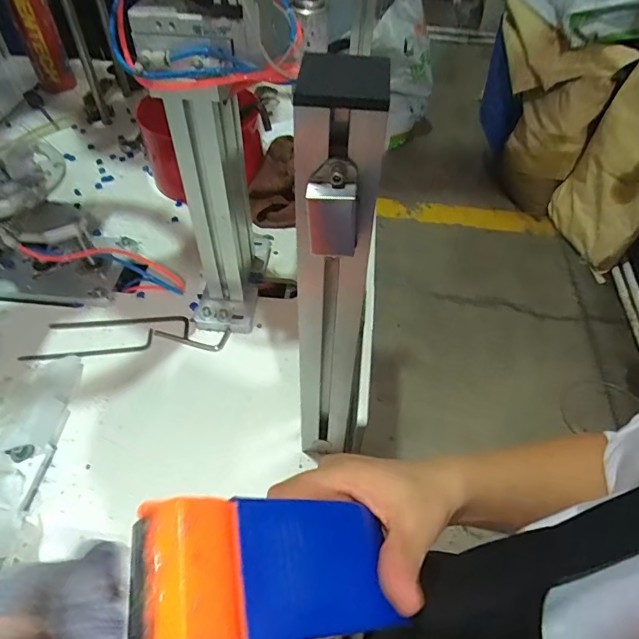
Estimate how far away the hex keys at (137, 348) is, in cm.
55.2
